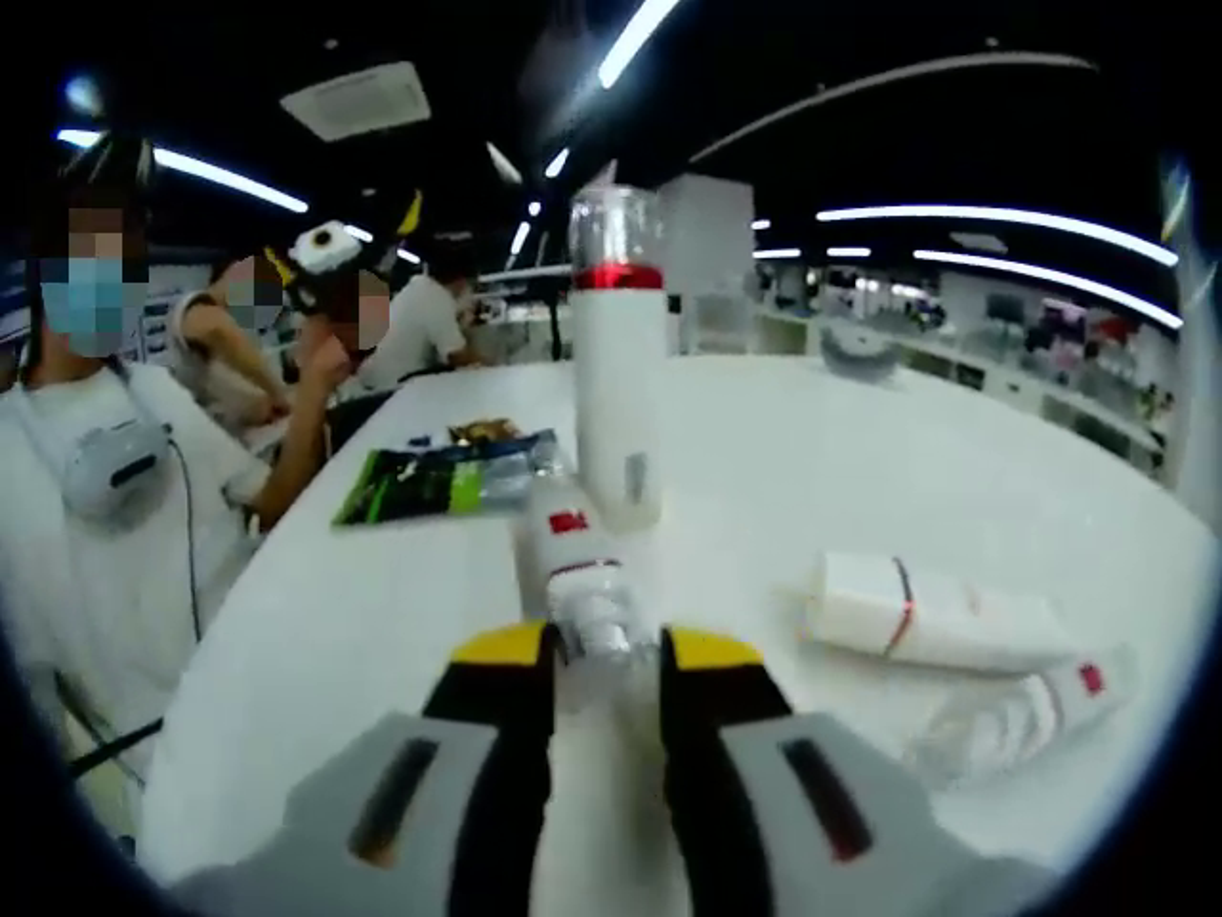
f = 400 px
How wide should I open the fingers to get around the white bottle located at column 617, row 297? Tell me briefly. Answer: It's about 1.6 in across.
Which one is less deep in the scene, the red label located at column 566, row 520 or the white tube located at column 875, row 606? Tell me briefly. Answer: It looks like the white tube is nearer.
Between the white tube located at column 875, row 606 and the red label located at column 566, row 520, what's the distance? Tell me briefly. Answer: My estimate is 4.7 in.
